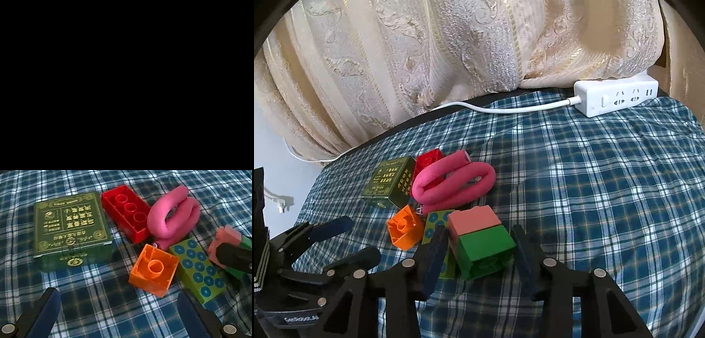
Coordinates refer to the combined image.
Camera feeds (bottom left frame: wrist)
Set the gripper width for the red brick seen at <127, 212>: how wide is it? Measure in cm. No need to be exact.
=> 4 centimetres.
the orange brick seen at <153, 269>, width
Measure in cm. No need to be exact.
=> 3 centimetres.
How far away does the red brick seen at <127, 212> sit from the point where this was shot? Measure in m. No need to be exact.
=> 0.18 metres.
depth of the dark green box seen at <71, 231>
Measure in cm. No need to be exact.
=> 15 centimetres.
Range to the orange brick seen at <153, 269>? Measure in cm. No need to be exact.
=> 15 centimetres.
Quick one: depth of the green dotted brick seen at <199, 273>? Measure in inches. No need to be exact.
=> 6 inches.
